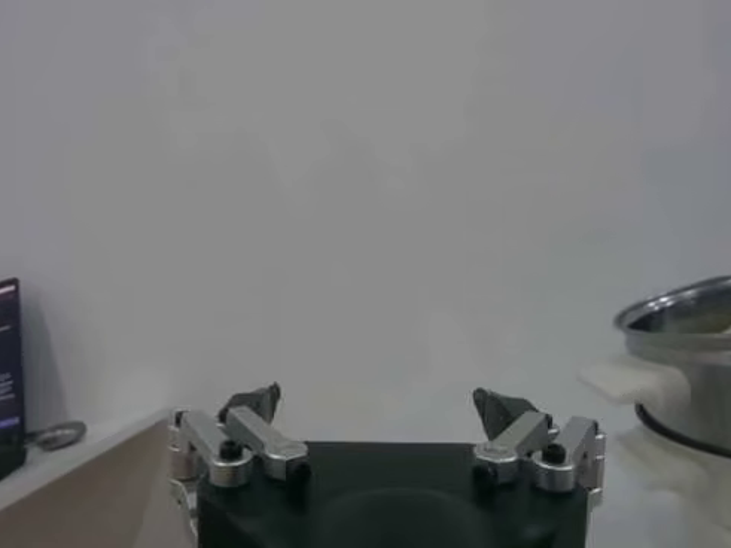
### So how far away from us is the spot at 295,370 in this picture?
Approx. 743 mm

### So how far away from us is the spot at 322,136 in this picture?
Approx. 736 mm

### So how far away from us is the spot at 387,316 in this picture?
Approx. 722 mm

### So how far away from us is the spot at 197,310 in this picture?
Approx. 766 mm

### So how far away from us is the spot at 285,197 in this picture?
Approx. 745 mm

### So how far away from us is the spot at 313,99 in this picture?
Approx. 739 mm

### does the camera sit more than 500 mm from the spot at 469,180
Yes

